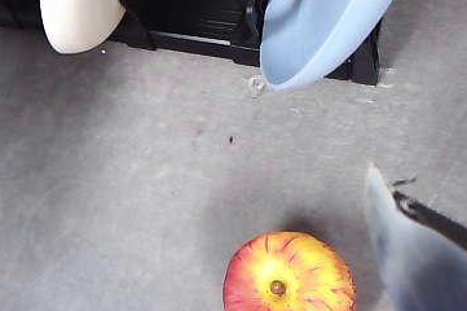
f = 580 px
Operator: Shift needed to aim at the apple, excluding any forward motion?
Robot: Right 2.5 inches, down 5.6 inches
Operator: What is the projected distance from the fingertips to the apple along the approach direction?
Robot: 5.3 inches
